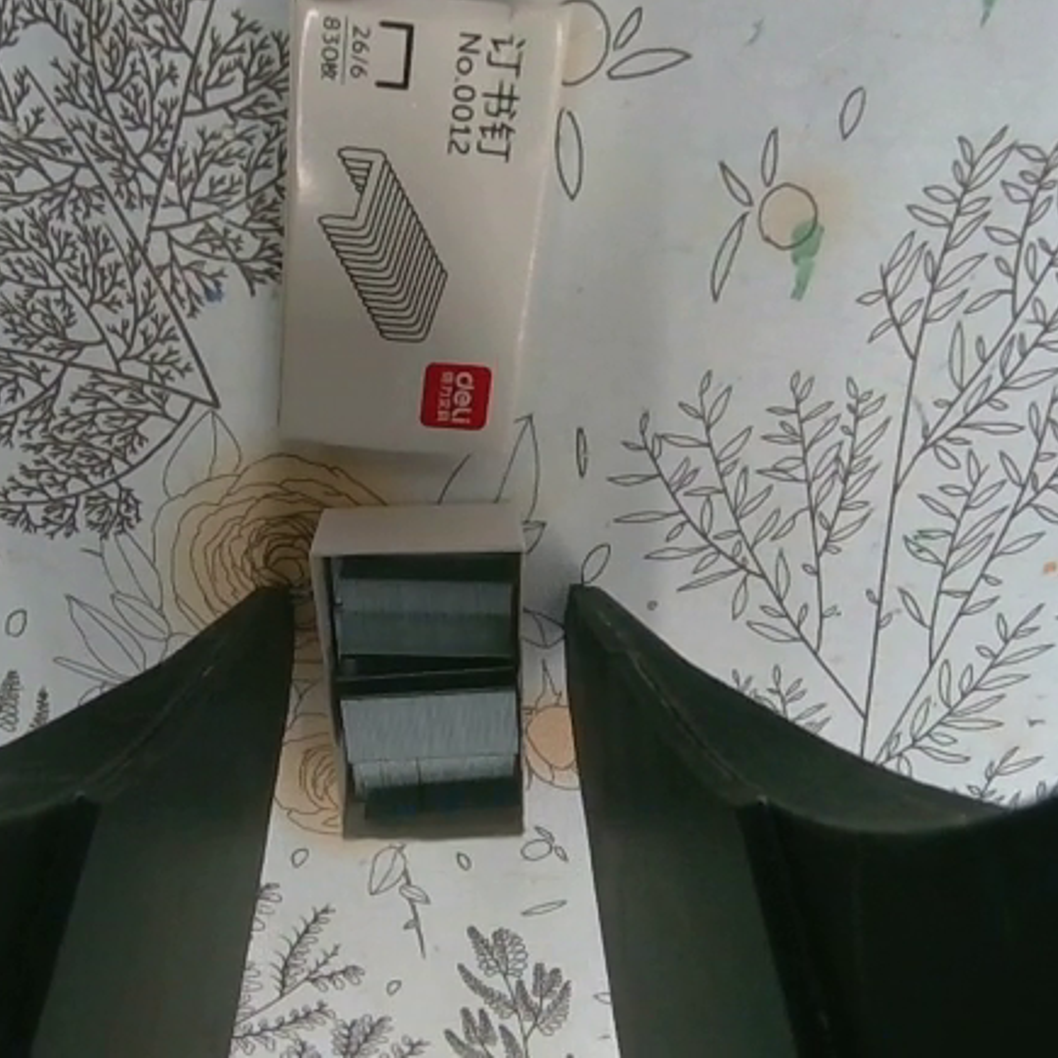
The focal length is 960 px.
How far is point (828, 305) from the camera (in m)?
0.132
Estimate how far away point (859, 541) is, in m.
0.146
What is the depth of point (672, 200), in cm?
12.7
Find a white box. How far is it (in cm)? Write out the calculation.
Location: (421, 98)
Endpoints: (287, 217), (535, 231)
Size in the image = √((535 − 287)² + (231 − 217)²) = 248 px
Real size ≈ 2.9 cm
Distance from the camera = focal length × real size / size in the image = 960 × 2.9 / 248 = 11.2 cm
